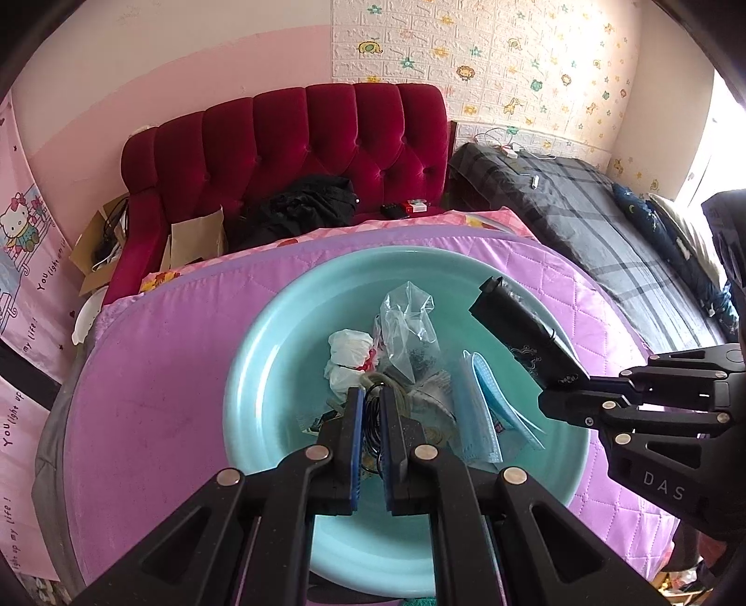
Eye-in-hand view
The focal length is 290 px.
If the grey plaid bed cover at column 583, row 219 were shoved to the left across the picture, would it head toward the edge or the middle?
Answer: the middle
Which way, right or left, should you tell someone standing behind the camera and facing the same way to turn so the grey plaid bed cover at column 583, row 219 is straight ahead?
Answer: right
